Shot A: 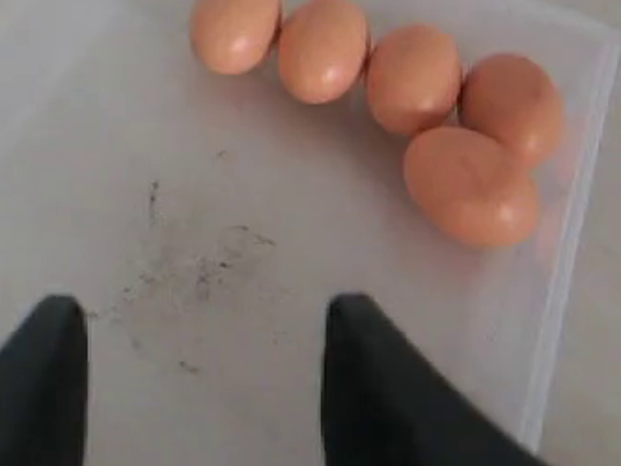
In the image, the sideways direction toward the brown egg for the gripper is right.
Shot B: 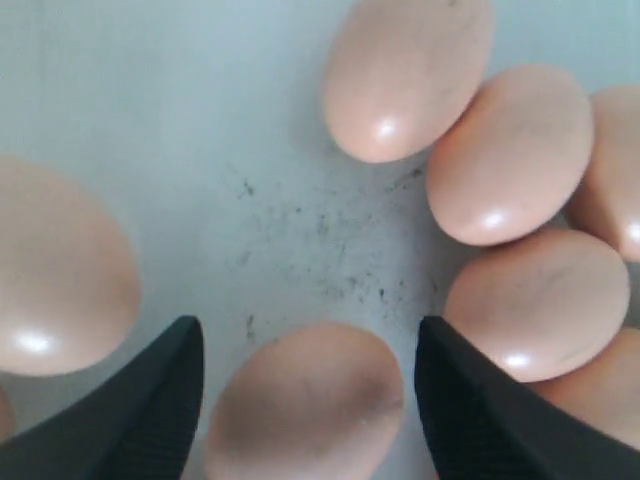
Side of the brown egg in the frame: right.
